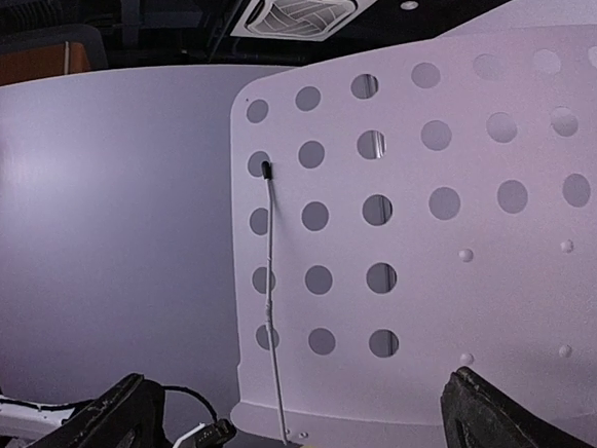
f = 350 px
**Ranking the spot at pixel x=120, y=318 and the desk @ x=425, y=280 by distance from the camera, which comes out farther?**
It would be the spot at pixel x=120, y=318.

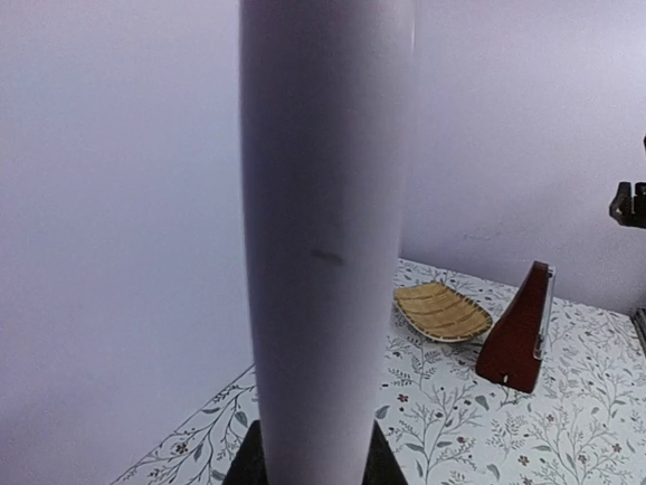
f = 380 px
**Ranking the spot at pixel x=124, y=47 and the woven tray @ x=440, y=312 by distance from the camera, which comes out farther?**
It would be the woven tray @ x=440, y=312.

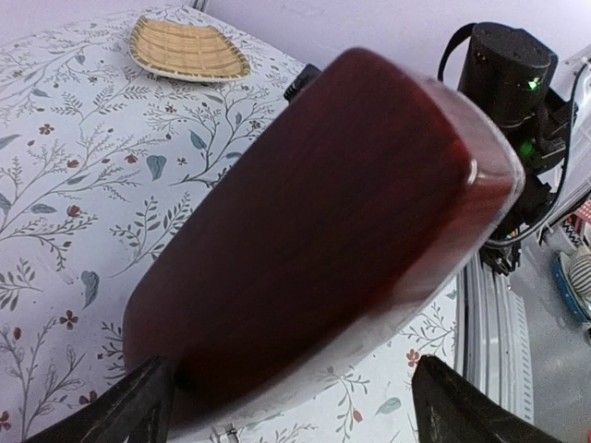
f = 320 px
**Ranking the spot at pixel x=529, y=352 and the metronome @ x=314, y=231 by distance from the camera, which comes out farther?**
It would be the spot at pixel x=529, y=352.

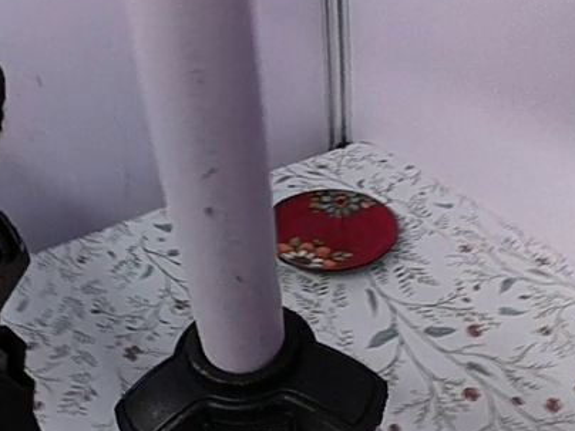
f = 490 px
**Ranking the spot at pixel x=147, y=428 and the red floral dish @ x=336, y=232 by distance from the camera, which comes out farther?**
It would be the red floral dish @ x=336, y=232.

